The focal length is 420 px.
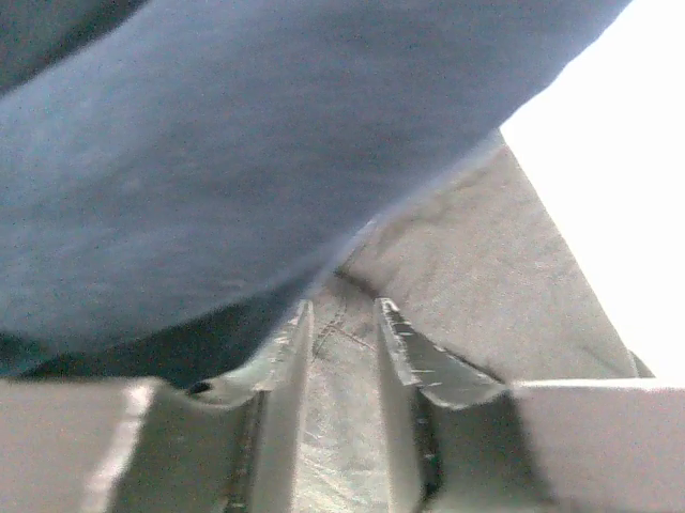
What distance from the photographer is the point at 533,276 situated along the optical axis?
232mm

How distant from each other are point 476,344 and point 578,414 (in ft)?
0.740

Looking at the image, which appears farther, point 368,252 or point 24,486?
point 368,252

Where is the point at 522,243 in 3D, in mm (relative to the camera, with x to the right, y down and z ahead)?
(98, -8, 220)

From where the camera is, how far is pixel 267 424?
80mm

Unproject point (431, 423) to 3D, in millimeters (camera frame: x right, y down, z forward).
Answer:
(14, 27, 65)

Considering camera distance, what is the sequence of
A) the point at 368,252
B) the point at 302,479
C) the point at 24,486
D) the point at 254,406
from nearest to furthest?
the point at 24,486
the point at 254,406
the point at 368,252
the point at 302,479

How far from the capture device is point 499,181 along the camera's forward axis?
7.87 inches

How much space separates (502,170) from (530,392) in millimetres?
180

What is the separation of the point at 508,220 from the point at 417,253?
51 mm

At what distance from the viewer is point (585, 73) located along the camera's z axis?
0.190 m

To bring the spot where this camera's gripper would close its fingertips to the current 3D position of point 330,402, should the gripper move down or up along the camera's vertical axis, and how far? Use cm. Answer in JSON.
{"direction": "down", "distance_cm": 6.4}

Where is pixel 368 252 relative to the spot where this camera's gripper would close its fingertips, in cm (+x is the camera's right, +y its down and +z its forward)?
(1.5, -2.0, 5.1)

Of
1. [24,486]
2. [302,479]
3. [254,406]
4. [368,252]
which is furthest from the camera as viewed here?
[302,479]

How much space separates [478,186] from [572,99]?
60 millimetres

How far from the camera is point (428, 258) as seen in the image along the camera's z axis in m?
0.210

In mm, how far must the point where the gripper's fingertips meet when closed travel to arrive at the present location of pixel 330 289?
49

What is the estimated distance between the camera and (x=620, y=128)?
0.208 meters

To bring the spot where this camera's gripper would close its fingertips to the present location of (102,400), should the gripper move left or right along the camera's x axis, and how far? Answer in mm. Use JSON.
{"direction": "left", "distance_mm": 18}

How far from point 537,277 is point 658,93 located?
11.1 cm

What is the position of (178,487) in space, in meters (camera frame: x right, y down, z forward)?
(-0.019, 0.027, 0.048)

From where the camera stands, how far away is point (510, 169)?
0.199 metres

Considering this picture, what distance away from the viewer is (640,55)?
19.4cm

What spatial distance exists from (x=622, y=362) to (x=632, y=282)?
68mm

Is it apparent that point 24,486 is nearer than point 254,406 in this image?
Yes

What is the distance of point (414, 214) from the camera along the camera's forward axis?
198 mm

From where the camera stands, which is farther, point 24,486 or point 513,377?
point 513,377
